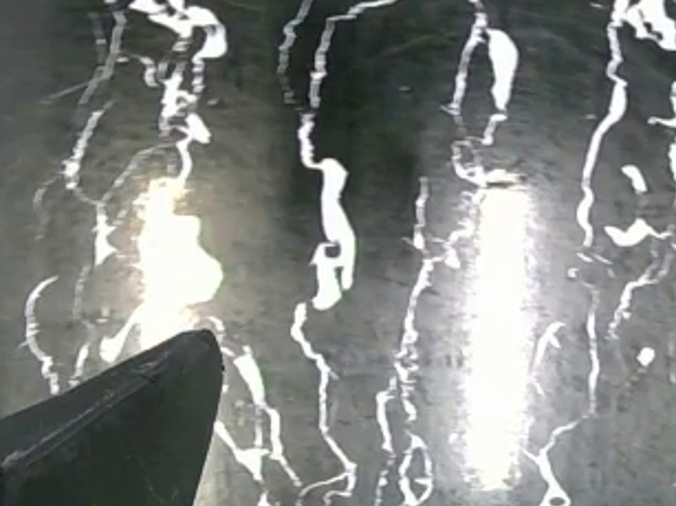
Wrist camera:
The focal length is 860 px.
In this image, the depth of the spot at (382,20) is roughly 29.1 centimetres.
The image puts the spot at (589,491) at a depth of 32.3 centimetres.
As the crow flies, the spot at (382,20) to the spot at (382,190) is 5.8 centimetres.
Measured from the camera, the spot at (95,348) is 31.0 centimetres away.
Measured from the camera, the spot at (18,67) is 29.3 centimetres away.
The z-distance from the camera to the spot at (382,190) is 30.1 centimetres.
